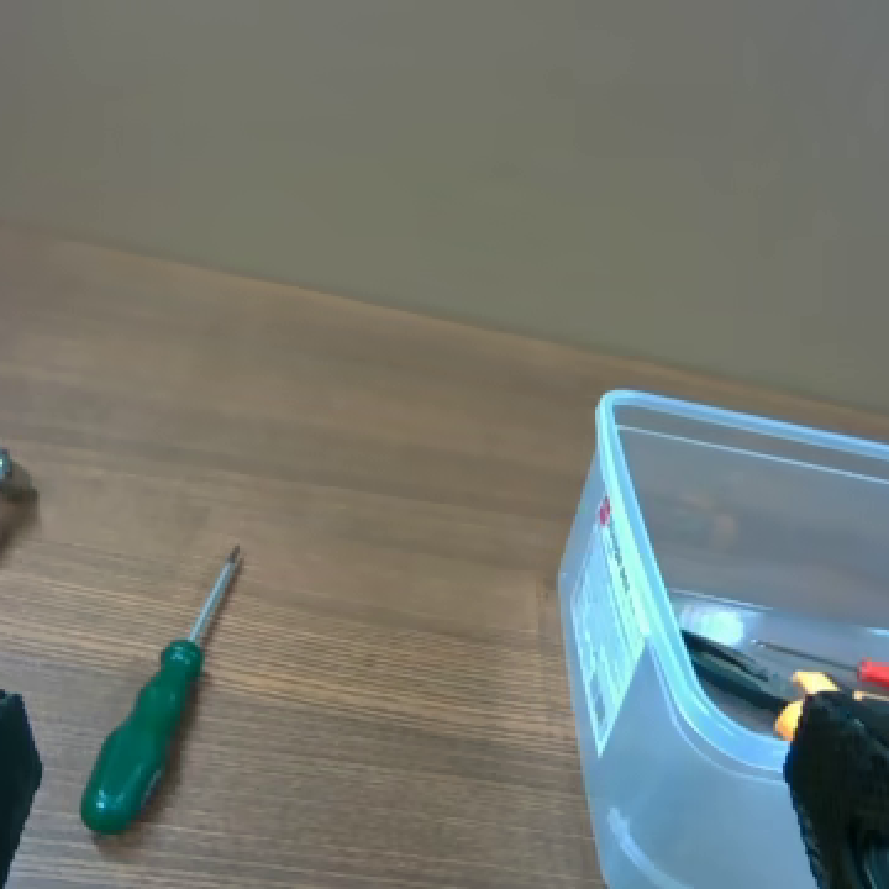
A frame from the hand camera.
Prompt: How far must the end effector travel sideways and vertically to aim directly at the green screwdriver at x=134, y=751, in centimeters?
Response: Move 8.9 cm to the left and 12.4 cm down to align with the green screwdriver.

Prompt: How far ahead of the fingertips is the container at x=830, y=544, measured along the gripper's pointing direction, in centimeters?
Response: About 24.6 cm along the axis.

Prompt: left/right distance from the fingertips to the container
(in centimeters)
Response: Around 19.3 cm to the right.

Prompt: In the direction the fingers point, how far is the green screwdriver ahead of the jaws, in centimeters?
Response: Looks like 11.2 cm.

